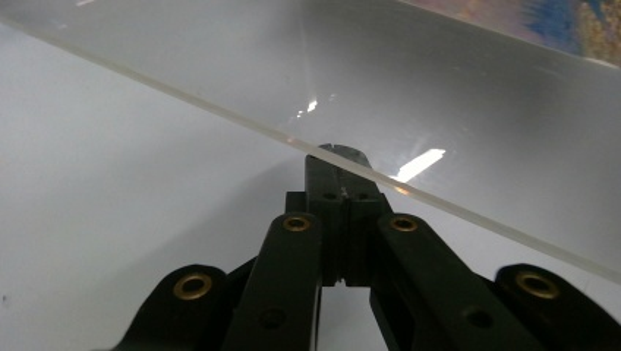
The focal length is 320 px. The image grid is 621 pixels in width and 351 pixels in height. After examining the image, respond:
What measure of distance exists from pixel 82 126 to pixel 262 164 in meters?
0.066

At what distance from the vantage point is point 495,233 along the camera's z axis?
5.44 inches

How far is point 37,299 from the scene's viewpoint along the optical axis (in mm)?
92

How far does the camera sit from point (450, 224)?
13.7 centimetres

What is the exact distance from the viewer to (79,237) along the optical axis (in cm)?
10.0

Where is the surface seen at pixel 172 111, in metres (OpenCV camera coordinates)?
(-0.053, -0.024, 0.122)

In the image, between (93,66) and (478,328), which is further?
(93,66)

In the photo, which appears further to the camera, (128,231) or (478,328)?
(128,231)

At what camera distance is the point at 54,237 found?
0.098m

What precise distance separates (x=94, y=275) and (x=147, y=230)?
19mm

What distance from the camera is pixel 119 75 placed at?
0.406ft

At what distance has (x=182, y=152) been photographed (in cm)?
11.7

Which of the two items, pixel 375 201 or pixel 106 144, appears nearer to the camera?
pixel 375 201

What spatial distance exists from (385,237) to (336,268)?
1.8 cm

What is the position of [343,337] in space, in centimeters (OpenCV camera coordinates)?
(1.1, 5.3, 10.3)

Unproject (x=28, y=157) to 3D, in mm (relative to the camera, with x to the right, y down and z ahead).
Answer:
(-95, -6, 106)

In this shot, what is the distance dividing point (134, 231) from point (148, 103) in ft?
0.165

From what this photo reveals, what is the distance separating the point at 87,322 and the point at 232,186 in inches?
2.31

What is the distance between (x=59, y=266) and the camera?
3.76 inches

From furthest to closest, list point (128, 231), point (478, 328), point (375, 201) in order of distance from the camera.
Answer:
point (128, 231)
point (375, 201)
point (478, 328)

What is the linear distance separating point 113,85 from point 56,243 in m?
0.061

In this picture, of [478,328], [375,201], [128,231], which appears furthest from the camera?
[128,231]

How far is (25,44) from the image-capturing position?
12.1cm
